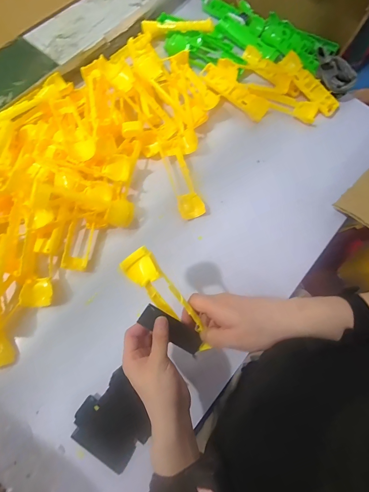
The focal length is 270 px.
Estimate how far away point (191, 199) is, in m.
0.518
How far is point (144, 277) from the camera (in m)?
0.334
